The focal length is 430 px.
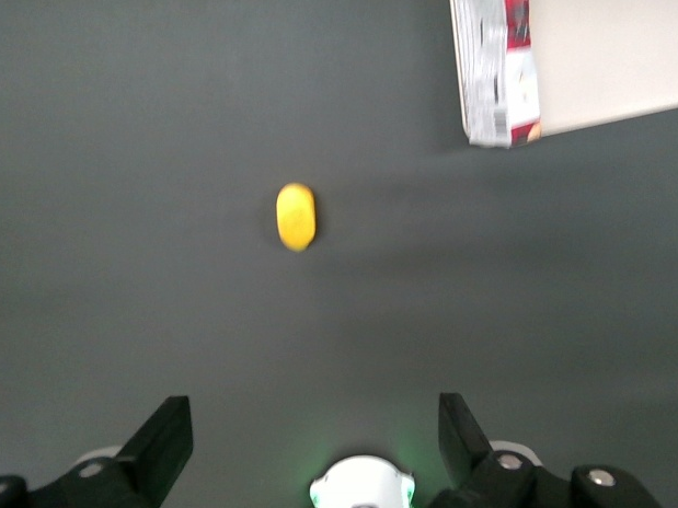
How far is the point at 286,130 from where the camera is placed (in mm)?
523

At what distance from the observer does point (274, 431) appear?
26.70 inches

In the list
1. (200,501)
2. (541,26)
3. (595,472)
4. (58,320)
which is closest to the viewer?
(595,472)

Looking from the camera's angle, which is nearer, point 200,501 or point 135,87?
point 135,87

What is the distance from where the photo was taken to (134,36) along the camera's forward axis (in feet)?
1.616

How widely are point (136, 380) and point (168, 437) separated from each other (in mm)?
590

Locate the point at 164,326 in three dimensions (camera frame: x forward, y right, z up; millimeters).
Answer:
(611, -251, -105)

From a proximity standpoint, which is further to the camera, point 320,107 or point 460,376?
point 460,376

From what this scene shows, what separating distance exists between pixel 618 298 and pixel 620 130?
0.762 ft

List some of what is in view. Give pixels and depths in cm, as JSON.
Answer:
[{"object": "tray", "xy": [608, 52], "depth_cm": 48.3}, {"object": "red cookie box", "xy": [495, 68], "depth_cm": 48.1}]

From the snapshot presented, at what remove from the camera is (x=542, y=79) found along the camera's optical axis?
0.495 metres

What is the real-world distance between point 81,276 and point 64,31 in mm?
303

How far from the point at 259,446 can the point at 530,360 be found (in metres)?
0.449

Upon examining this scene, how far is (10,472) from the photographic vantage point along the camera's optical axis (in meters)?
0.712

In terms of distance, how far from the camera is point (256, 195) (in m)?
0.543

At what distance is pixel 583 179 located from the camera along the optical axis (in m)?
0.541

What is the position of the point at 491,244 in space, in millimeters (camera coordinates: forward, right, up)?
(566, 204, 12)

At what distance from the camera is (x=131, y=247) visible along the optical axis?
0.569m
